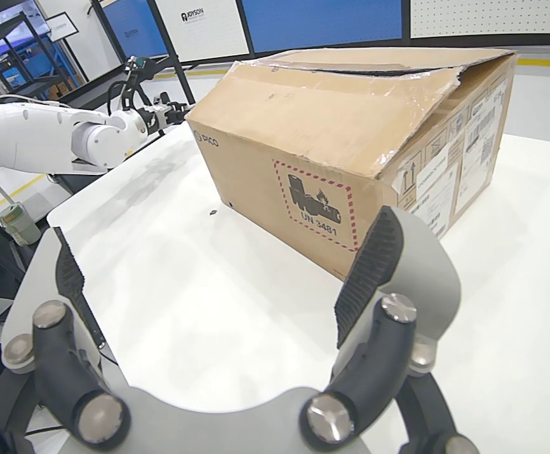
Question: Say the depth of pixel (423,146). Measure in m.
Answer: The distance between the lens and pixel (423,146) is 0.258 metres.

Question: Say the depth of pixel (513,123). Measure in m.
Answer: The distance between the lens and pixel (513,123) is 1.468 metres.

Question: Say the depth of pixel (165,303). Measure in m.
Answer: The distance between the lens and pixel (165,303) is 0.395 metres.

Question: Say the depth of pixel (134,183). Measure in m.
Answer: The distance between the lens and pixel (134,183) is 0.640 metres.

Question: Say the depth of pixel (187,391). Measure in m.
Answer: The distance between the lens and pixel (187,391) is 0.315 metres.

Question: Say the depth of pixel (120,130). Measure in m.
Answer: The distance between the lens and pixel (120,130) is 0.510 metres.

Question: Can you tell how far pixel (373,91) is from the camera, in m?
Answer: The distance from the camera to pixel (373,91) is 0.277 metres.

